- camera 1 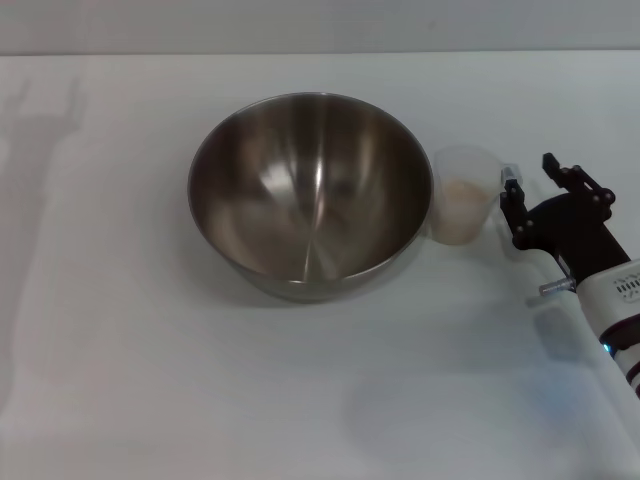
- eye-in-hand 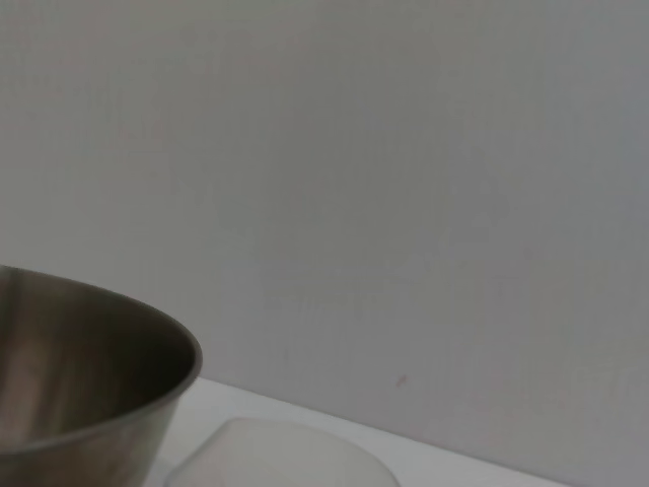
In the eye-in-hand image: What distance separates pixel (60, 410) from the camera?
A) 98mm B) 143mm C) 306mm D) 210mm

C)

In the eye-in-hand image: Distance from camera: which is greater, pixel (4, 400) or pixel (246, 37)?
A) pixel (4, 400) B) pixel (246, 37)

B)

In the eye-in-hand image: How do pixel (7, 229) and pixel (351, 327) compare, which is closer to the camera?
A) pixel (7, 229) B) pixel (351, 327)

B)

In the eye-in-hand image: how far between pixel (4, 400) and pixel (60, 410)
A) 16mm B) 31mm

B)

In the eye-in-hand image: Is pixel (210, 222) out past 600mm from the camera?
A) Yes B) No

B)

